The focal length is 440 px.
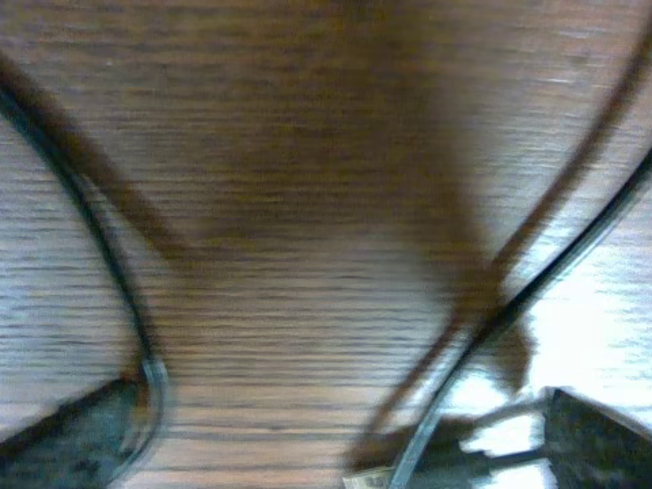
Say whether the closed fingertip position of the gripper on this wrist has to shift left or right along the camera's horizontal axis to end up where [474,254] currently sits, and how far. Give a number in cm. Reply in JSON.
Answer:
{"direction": "right", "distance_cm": 2.6}

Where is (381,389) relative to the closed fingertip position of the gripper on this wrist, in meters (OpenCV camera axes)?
(0.010, -0.002, 0.004)

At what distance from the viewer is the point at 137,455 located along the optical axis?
0.344ft

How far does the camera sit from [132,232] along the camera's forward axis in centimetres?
8.1

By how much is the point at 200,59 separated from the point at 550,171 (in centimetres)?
6.3

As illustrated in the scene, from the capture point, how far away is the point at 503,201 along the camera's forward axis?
8.0 centimetres

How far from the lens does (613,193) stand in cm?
8.0

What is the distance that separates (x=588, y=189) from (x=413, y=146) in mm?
34

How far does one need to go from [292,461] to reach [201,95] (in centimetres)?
8.7

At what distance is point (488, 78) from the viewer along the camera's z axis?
2.78 inches

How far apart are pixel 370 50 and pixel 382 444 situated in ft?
0.29

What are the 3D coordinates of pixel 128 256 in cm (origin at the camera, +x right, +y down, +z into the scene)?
(-3.7, 0.2, 8.3)

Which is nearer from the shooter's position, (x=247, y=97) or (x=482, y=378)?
(x=247, y=97)

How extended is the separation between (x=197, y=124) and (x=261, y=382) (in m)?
0.06

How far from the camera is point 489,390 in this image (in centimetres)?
10.0

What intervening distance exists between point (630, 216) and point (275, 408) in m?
0.08

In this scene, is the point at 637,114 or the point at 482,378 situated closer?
the point at 637,114

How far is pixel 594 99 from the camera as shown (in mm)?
73

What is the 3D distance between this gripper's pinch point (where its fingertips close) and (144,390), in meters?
0.04

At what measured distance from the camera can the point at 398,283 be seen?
0.09 m

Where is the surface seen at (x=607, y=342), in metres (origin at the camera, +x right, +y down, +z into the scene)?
(0.062, 0.022, 0.095)

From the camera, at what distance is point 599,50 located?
0.227 ft

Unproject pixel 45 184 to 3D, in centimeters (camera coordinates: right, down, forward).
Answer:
(-4.8, -1.0, 7.6)

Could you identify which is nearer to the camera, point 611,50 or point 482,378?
point 611,50
